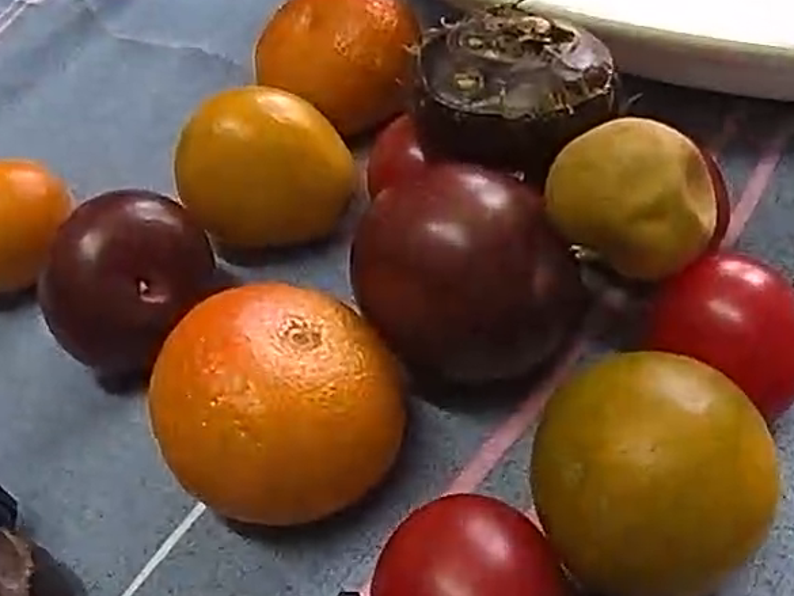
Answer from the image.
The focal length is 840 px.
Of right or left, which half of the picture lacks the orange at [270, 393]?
Right
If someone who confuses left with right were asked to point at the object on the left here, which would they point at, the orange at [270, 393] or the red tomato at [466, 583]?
The red tomato
